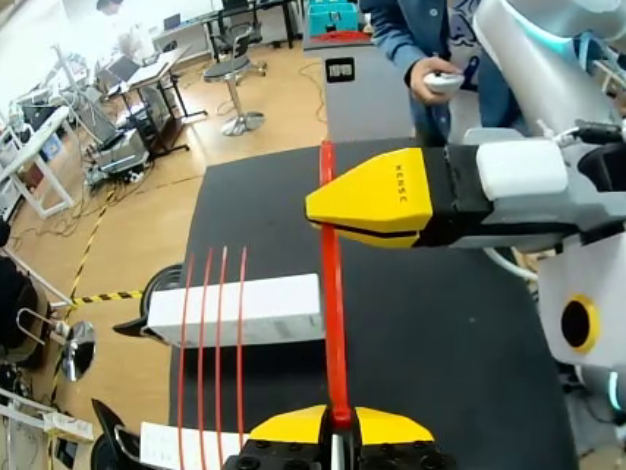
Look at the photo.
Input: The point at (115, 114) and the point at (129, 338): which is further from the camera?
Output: The point at (115, 114)
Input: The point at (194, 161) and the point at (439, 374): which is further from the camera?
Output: The point at (194, 161)
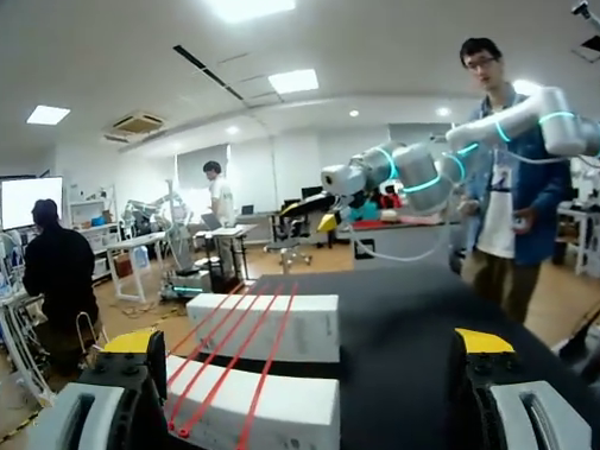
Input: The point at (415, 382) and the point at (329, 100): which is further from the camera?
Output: The point at (329, 100)
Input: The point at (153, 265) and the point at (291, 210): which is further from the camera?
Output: The point at (153, 265)
